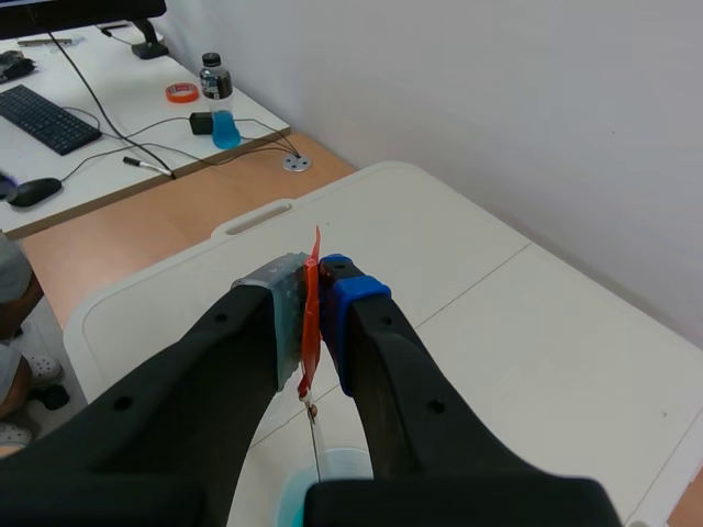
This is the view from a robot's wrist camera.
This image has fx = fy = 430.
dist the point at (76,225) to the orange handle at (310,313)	38.3 inches
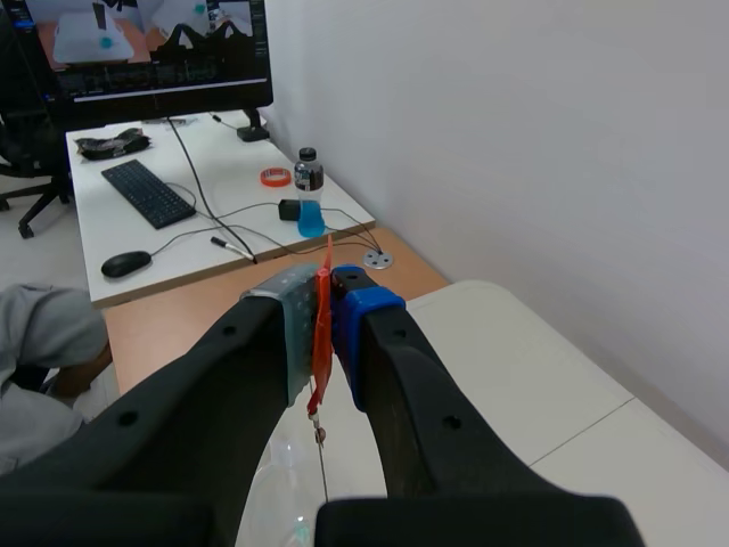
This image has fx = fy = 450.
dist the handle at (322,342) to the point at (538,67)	26.4 inches
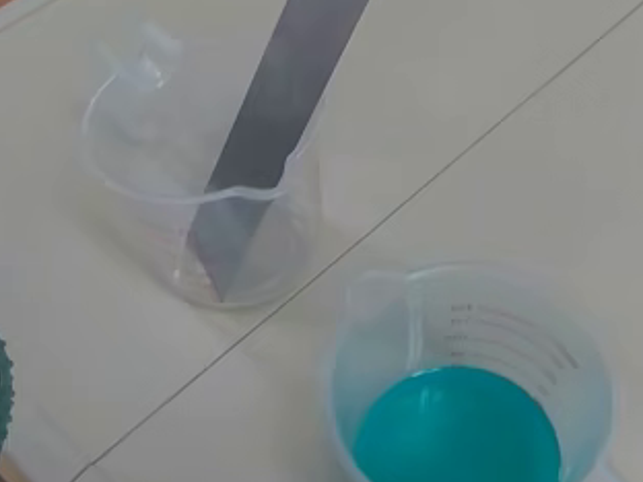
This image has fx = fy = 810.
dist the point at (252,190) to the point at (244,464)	4.4 inches
